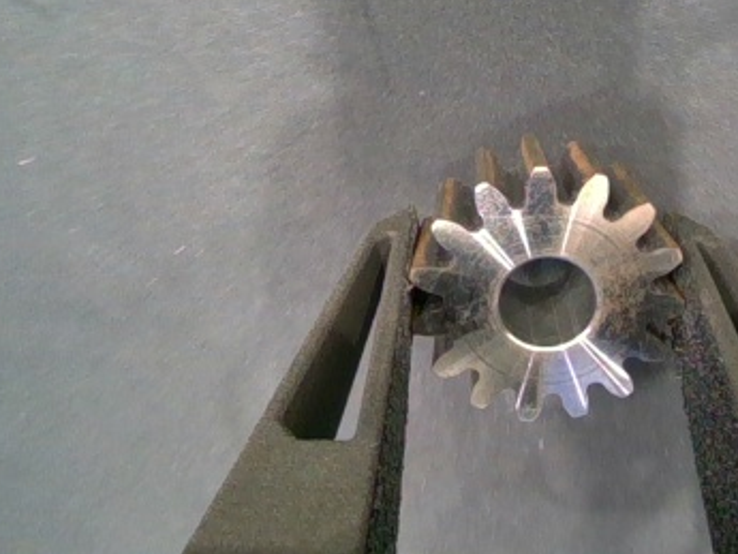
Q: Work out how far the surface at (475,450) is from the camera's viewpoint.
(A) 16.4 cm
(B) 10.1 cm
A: A
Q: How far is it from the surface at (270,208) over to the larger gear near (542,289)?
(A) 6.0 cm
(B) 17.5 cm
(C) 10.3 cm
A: A
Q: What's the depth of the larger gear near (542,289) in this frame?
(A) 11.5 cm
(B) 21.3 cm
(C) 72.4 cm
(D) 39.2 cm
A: A
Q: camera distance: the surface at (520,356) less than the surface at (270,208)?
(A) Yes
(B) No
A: A
